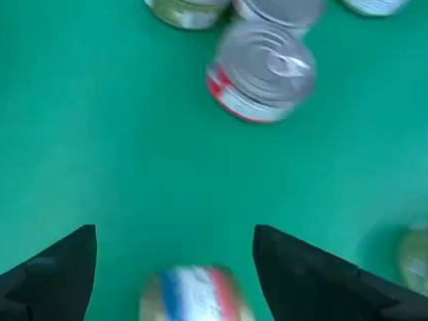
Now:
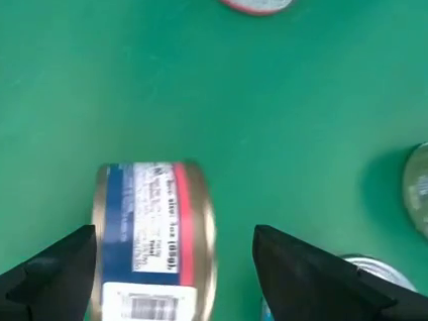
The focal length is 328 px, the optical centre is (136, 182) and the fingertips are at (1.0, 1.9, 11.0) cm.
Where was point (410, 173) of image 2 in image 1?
[403, 253]
